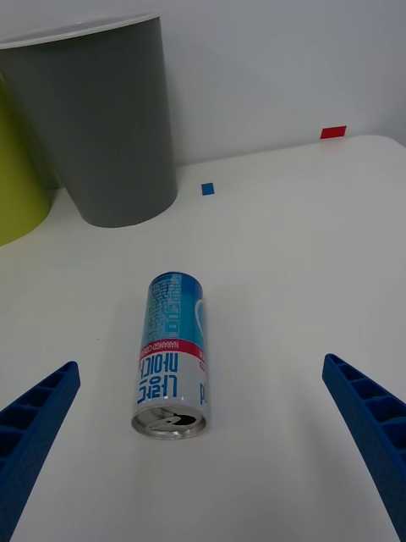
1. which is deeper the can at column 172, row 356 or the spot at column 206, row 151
the spot at column 206, row 151
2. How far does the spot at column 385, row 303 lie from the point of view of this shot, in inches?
12.3 inches
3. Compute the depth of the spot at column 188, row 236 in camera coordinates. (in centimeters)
43.7 centimeters
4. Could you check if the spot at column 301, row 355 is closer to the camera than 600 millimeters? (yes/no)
yes
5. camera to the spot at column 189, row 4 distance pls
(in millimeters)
458 millimeters
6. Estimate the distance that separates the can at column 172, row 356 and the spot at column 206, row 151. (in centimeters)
45.8 centimeters
